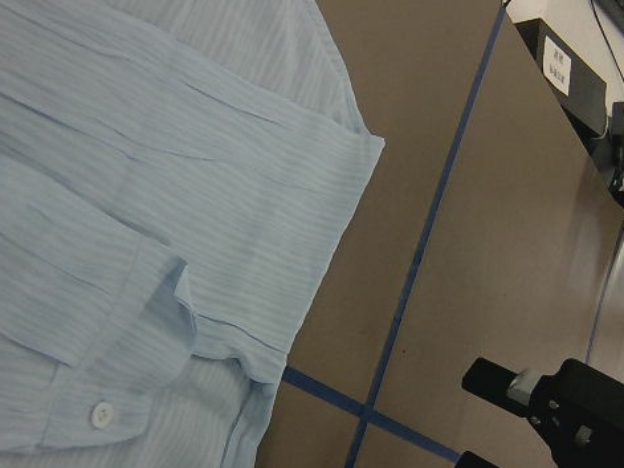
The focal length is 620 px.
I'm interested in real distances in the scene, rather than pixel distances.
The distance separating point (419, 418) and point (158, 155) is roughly 0.315 m.
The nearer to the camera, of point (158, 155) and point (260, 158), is point (158, 155).
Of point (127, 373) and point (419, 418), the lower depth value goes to point (127, 373).
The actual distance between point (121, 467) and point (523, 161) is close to 0.485 m.
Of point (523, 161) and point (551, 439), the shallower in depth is point (551, 439).
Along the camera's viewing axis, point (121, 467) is 0.314 m out.
